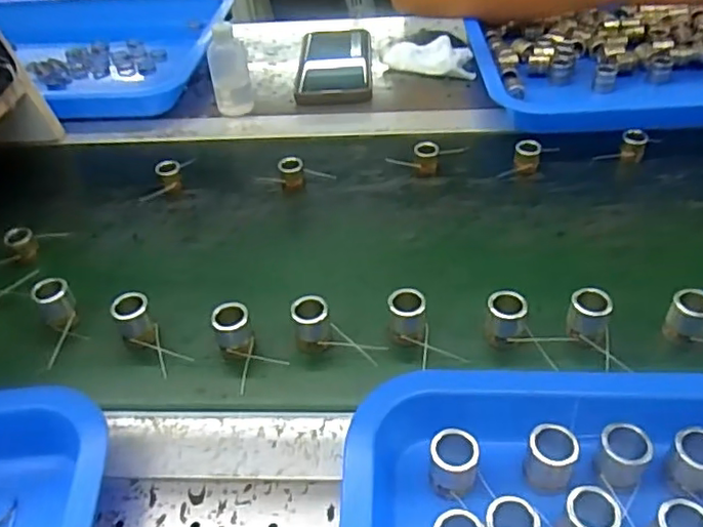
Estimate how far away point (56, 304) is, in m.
0.410
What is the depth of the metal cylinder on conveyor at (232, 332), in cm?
39.9
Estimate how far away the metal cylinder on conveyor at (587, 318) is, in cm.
39.1
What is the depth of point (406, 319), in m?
0.388
